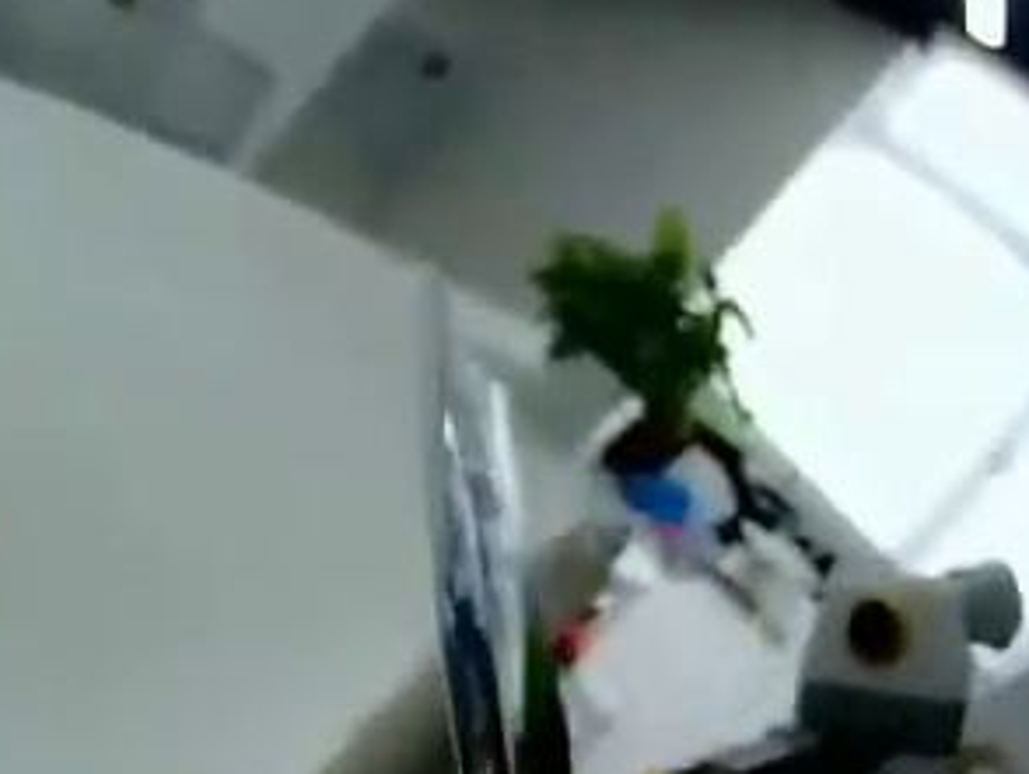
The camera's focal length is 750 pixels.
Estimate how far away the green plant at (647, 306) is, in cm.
117.6
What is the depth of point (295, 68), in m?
2.45
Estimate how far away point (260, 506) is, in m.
0.45
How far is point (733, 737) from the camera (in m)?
0.66
